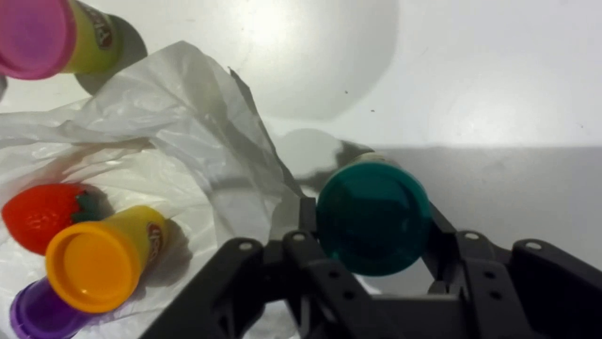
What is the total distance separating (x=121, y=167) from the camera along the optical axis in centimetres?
23.0

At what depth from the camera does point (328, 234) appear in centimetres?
15.7

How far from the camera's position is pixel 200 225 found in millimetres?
234

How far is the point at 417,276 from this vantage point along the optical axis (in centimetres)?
23.0

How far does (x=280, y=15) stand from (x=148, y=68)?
3.49 inches

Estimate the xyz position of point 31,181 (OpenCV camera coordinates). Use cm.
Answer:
(-16.8, 0.6, 21.5)

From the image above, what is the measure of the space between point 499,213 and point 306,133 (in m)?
0.13

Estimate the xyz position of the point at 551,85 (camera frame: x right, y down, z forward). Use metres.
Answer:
(0.142, -0.049, 0.197)

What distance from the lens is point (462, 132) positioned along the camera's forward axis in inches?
8.18

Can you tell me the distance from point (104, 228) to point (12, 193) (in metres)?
0.08

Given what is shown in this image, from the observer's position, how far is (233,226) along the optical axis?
0.16 meters

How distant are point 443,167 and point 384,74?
0.07 meters

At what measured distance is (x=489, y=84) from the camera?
20.0 cm

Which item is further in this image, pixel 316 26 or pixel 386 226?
pixel 316 26

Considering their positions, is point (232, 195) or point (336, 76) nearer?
point (232, 195)

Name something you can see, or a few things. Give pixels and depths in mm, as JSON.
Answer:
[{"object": "green-lidded tub", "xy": [373, 218], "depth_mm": 152}, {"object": "orange-lidded tub", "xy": [93, 264], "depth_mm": 195}, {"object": "purple tub", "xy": [54, 308], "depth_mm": 219}, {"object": "strawberry", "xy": [43, 214], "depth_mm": 206}]

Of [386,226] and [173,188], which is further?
[173,188]

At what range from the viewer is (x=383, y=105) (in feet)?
0.69
